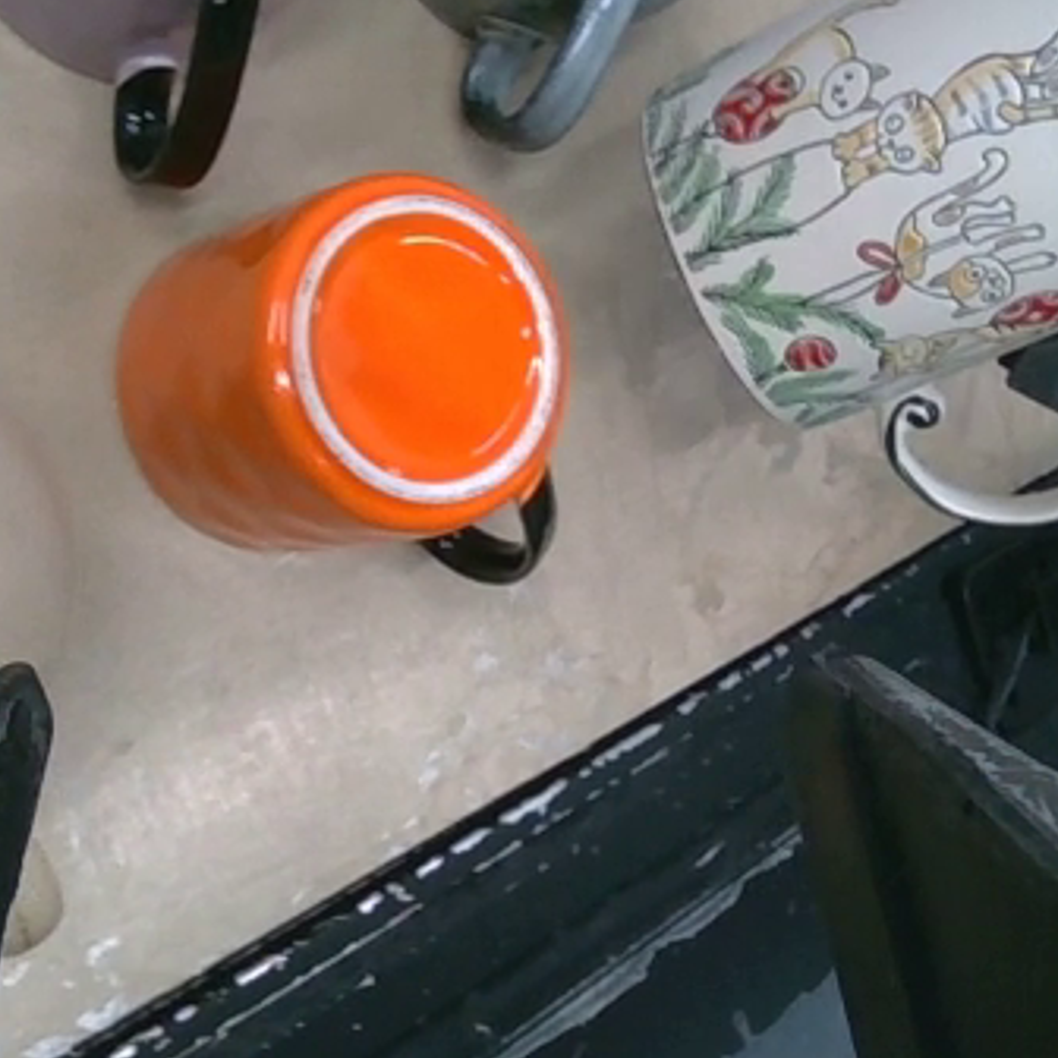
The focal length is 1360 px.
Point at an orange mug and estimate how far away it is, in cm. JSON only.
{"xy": [341, 360], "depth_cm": 29.2}
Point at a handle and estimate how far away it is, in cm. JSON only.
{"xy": [165, 140], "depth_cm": 31.8}
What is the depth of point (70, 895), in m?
0.33
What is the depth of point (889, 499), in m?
0.52
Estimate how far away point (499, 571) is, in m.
0.38
